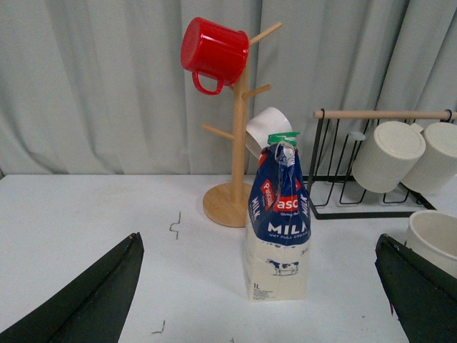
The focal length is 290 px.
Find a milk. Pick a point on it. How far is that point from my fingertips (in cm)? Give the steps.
Where the fingertips would meet: at (253, 236), depth ≈ 10.2 cm
Milk: at (280, 222), depth ≈ 29.5 cm
Ahead = object depth − fingertip depth = 29.5 − 10.2 = 19.3 cm
Right of the fingertips ≈ 4.4 cm
Down from the fingertips ≈ 2.7 cm
Straight-line distance = √(ahead² + right² + down²) = √(19.3² + 4.4² + 2.7²) = 20.0 cm
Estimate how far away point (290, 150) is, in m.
0.279
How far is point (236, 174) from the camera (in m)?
0.491
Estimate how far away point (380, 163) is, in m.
0.437
